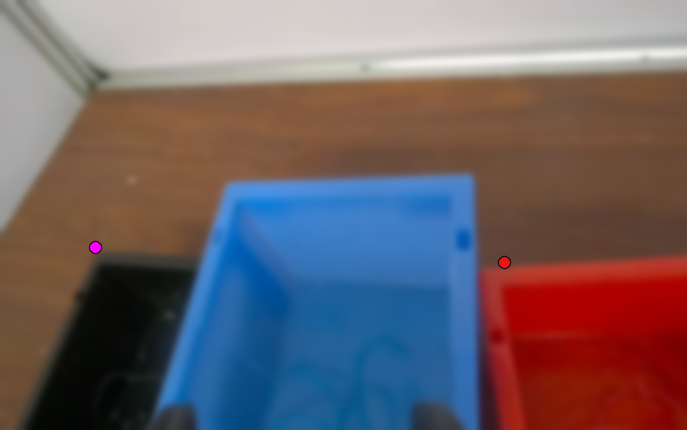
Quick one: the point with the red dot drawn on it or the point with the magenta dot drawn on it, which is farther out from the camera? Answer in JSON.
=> {"result": "point with the magenta dot drawn on it"}
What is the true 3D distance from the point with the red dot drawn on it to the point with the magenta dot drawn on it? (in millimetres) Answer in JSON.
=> {"result_mm": 382}
